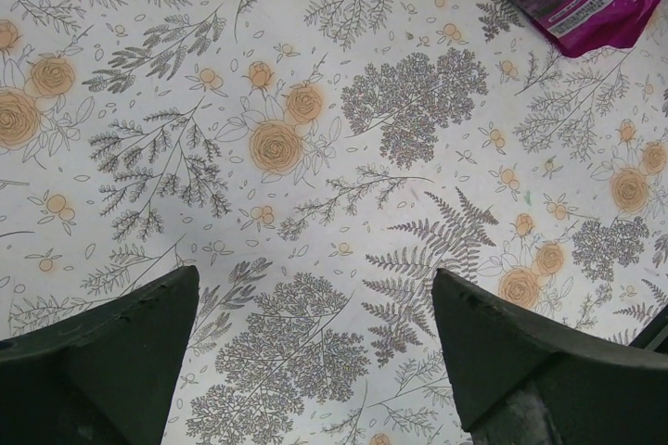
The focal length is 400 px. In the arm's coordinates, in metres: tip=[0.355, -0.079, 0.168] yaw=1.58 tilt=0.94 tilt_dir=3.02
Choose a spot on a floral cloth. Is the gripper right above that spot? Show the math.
Floral cloth: pixel (323, 147)
Spot straight below the gripper: (277, 263)
Offset right in the picture ≈ 0.034 m
Offset up in the picture ≈ 0.090 m
Picture right, in the arm's axes = (cos(yaw), sin(yaw)) = (cos(1.58), sin(1.58)) = (-0.009, 1.000)
Picture up, in the arm's axes = (-sin(yaw), cos(yaw)) = (-1.000, -0.009)
Move = offset right × picture right + offset up × picture up = 0.034 × (-0.009, 1.000) + 0.090 × (-1.000, -0.009) = (-0.090, 0.033) m
Target = tip + move = (0.355, -0.079) + (-0.090, 0.033) = (0.265, -0.046) m
Distance to move = √((-0.090)² + 0.033²) = 0.096 m
Lined up (within 0.02 m)? 0.096 ≥ 0.02, so no
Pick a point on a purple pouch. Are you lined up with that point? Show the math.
Purple pouch: pixel (585, 25)
Spot straight below the gripper: (277, 263)
Offset right in the picture ≈ 0.240 m
Offset up in the picture ≈ 0.191 m
Picture right, in the arm's axes = (cos(yaw), sin(yaw)) = (cos(1.58), sin(1.58)) = (-0.009, 1.000)
Picture up, in the arm's axes = (-sin(yaw), cos(yaw)) = (-1.000, -0.009)
Move = offset right × picture right + offset up × picture up = 0.240 × (-0.009, 1.000) + 0.191 × (-1.000, -0.009) = (-0.193, 0.238) m
Target = tip + move = (0.355, -0.079) + (-0.193, 0.238) = (0.162, 0.159) m
Distance to move = √((-0.193)² + 0.238²) = 0.306 m
Lined up (within 0.02 m)? 0.306 ≥ 0.02, so no
